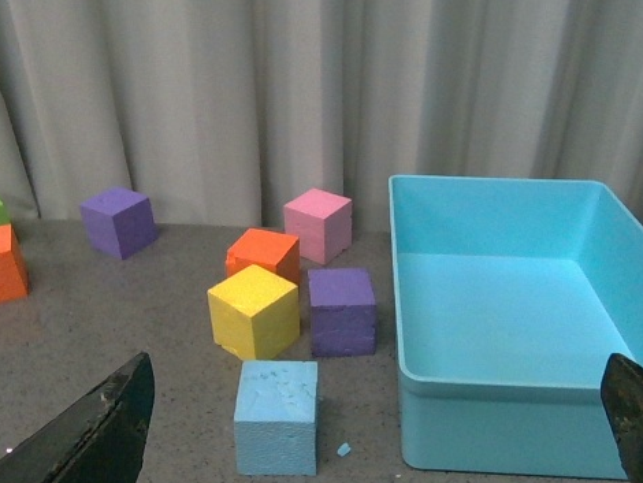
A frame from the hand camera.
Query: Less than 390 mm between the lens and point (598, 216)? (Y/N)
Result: N
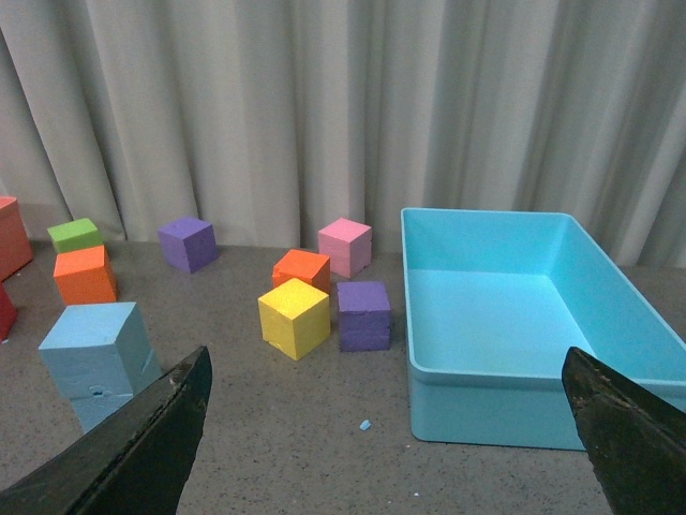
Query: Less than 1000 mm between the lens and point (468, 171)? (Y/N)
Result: Y
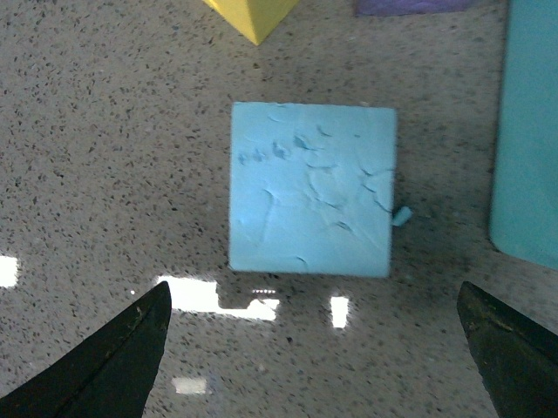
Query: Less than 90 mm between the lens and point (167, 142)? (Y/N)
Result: N
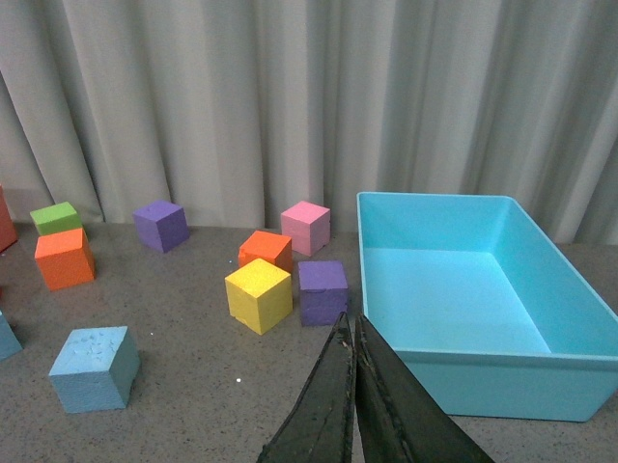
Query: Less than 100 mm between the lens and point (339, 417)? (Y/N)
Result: Y
